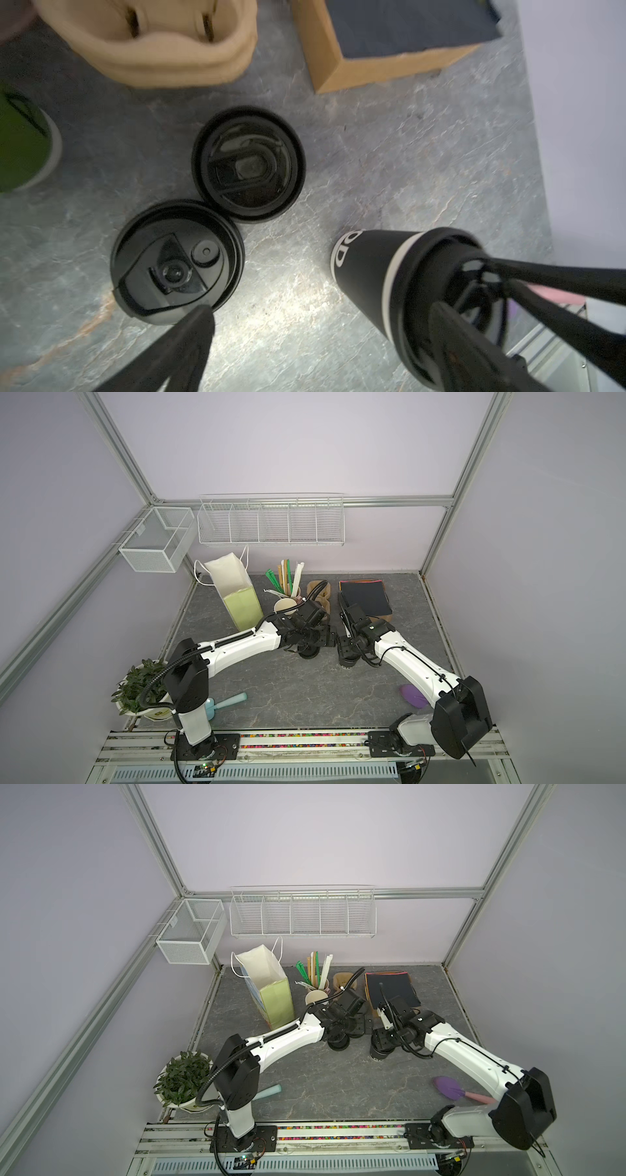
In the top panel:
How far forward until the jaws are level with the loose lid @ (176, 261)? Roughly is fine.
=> 6 centimetres
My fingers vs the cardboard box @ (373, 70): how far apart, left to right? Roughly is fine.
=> Right: 6 centimetres
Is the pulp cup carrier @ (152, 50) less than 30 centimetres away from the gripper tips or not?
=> Yes
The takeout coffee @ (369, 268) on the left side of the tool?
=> No
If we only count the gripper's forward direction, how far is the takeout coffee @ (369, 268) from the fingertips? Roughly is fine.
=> 5 centimetres
